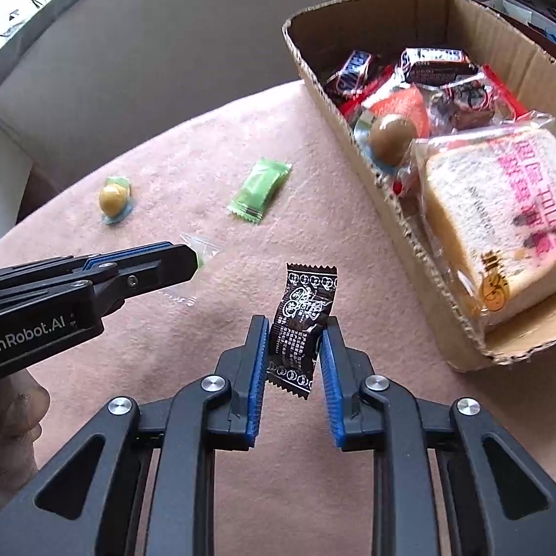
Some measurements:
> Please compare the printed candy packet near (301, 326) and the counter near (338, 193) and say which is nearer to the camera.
printed candy packet
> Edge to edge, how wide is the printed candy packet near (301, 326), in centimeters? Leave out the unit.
2.0
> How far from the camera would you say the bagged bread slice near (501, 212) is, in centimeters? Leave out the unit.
11.2
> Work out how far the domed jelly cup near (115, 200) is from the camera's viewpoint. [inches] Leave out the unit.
8.6
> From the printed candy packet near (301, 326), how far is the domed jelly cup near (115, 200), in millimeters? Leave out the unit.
194
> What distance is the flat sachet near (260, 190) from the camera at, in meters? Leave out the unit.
0.198
